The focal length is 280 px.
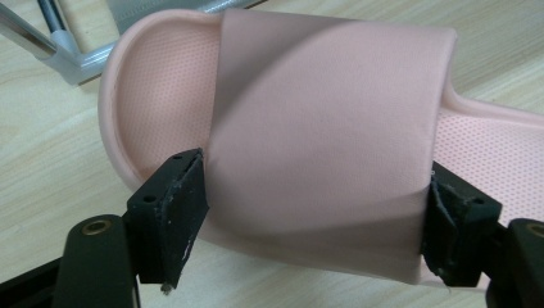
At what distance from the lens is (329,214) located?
0.290 feet

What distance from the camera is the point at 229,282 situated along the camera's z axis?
0.15 meters

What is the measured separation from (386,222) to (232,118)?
0.195 ft

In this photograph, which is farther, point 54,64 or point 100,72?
point 100,72

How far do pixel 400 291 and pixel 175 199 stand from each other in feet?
0.45

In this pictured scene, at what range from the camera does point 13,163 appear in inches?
5.92

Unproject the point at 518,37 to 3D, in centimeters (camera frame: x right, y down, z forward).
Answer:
(15.7, -7.3, 17.4)

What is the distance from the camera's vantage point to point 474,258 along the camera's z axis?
0.229 ft

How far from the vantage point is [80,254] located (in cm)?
5.7

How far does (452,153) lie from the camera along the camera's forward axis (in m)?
0.12

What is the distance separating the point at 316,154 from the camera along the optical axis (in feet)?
0.29

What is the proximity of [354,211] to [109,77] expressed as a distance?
105 mm

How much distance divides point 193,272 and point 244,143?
9.2cm

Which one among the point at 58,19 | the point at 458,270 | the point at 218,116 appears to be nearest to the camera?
the point at 458,270

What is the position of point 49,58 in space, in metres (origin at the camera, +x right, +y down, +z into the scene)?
(-0.103, -0.044, 0.129)

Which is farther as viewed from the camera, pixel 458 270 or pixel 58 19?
pixel 58 19

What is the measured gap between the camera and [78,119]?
0.510 feet
